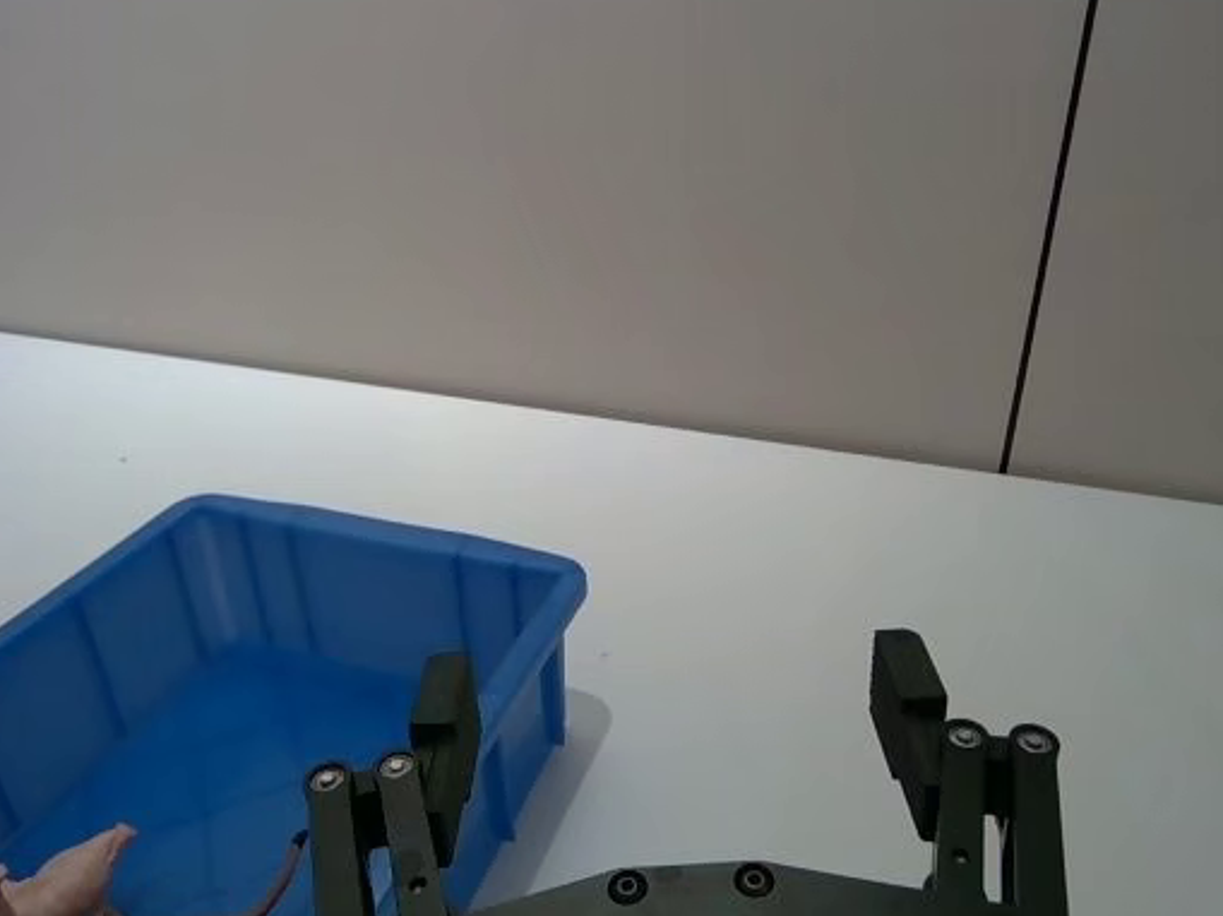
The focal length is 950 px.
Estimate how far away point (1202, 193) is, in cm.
45.9
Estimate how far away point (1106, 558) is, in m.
0.47
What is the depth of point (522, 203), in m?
0.57
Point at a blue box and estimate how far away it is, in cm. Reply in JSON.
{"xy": [248, 643], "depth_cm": 40.5}
